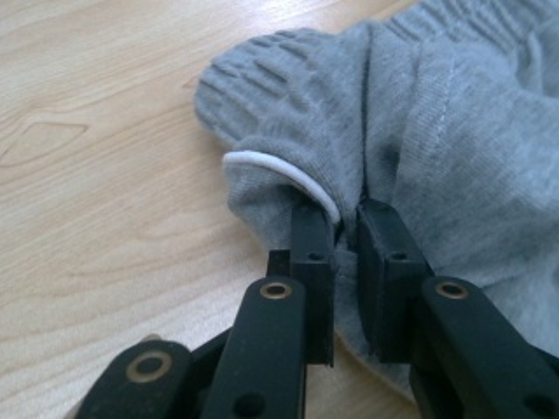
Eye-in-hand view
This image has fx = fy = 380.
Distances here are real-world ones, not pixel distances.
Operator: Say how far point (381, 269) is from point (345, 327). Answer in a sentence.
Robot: Going straight from point (381, 269) to point (345, 327) covers 2.2 cm.
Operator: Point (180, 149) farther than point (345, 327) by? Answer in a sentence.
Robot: Point (180, 149) sits deeper in the scene than point (345, 327), by 4.7 cm.
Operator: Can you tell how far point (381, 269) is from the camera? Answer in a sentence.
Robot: Relative to the camera, point (381, 269) sits at a depth of 7.4 cm.
